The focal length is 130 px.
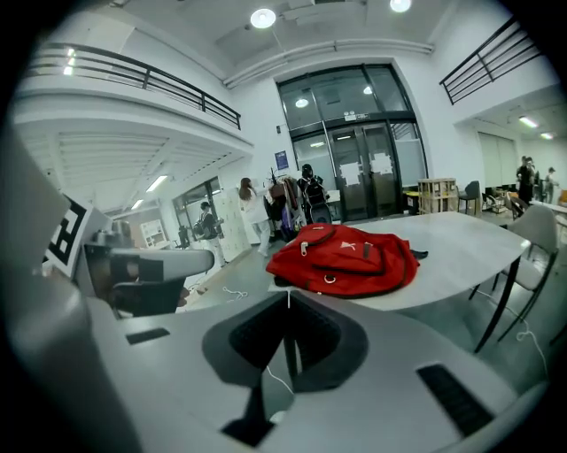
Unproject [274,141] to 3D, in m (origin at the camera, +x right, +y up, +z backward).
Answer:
(-0.354, 2.155, -3.057)

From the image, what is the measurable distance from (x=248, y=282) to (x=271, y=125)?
3.657m

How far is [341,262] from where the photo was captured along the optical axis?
0.365m

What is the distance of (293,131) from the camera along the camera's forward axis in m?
3.089

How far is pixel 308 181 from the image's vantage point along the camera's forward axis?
80.37 inches

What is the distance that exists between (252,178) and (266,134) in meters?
1.203

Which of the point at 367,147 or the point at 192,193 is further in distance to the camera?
the point at 192,193

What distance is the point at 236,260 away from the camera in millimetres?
2922

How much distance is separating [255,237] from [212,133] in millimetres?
2563

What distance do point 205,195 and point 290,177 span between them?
11.245 feet

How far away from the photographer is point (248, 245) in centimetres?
361.7

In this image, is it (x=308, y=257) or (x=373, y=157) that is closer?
(x=308, y=257)

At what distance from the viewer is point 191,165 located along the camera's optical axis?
124.33 inches

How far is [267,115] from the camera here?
2.914 m

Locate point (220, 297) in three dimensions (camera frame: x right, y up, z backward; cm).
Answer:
(-102.8, -109.3, -175.2)

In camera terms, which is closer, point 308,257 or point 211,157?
point 308,257

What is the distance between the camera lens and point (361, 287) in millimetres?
302

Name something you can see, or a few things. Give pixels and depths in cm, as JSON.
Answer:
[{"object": "red backpack", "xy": [345, 257], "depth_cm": 37.3}]
